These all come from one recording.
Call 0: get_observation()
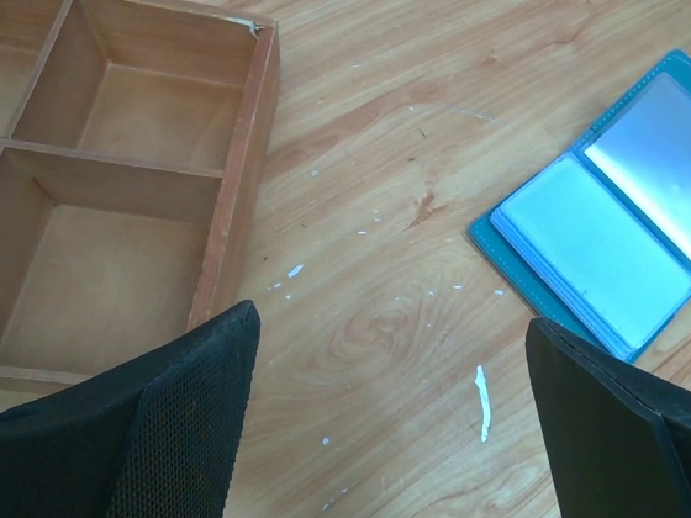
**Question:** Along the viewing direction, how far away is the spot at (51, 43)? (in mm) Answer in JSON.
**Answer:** {"result_mm": 232}

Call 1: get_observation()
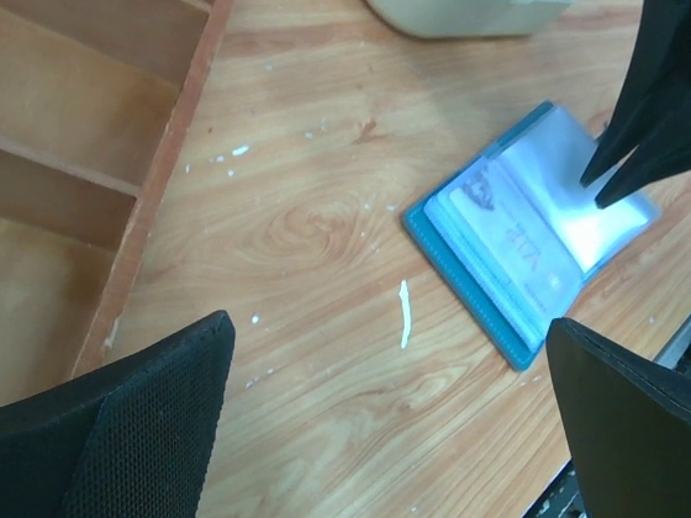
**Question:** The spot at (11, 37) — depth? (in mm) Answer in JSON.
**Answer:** {"result_mm": 211}

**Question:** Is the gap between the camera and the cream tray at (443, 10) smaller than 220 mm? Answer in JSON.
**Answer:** {"result": false}

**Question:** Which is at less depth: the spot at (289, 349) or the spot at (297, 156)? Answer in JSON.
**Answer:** {"result": "spot at (289, 349)"}

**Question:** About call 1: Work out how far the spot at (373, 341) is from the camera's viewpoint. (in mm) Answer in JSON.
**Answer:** {"result_mm": 240}

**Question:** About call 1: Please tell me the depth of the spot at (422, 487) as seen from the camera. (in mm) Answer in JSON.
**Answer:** {"result_mm": 224}

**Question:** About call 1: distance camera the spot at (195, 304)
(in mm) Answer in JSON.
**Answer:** {"result_mm": 211}

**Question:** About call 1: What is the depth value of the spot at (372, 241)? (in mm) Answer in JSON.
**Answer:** {"result_mm": 261}

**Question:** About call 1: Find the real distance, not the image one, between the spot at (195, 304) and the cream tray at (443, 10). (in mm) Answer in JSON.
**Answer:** {"result_mm": 221}

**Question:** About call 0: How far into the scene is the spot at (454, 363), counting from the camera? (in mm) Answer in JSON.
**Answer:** {"result_mm": 245}

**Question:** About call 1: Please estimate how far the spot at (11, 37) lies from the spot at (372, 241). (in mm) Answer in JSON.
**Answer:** {"result_mm": 164}

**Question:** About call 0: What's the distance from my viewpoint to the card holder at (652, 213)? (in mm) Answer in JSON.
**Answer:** {"result_mm": 263}

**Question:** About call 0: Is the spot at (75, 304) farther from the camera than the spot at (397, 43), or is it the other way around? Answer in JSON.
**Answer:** {"result": "spot at (397, 43)"}

